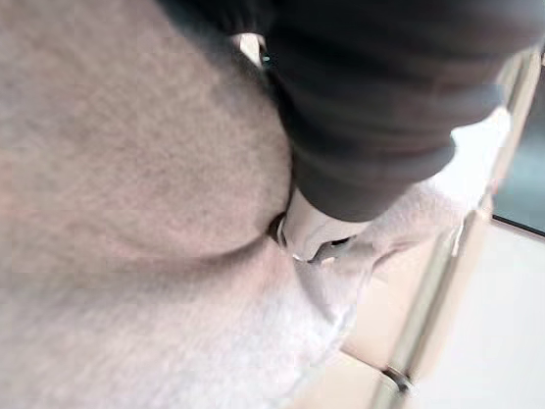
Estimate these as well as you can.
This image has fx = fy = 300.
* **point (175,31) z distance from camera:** 6.0cm.
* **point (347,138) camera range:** 6.2cm.
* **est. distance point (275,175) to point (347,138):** 2.1cm.
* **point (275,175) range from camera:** 7.6cm.
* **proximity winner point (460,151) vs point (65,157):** Point (65,157).
